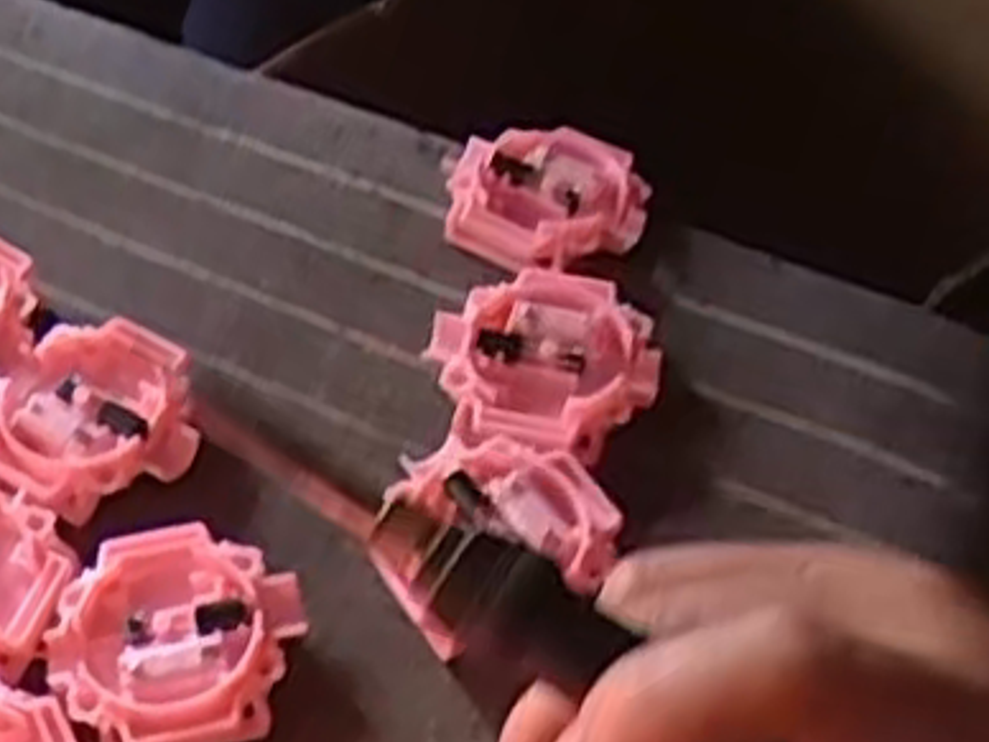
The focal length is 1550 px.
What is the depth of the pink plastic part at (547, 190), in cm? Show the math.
Edges: (447, 190), (651, 192)
Actual size ≈ 5.5 cm
Size in pixels = sqrt((651 - 447)^2 + (192 - 190)^2) = 204 px
Distance = focal length * actual size / size in pixels = 1550 * 5.5 / 204 = 41.8 cm
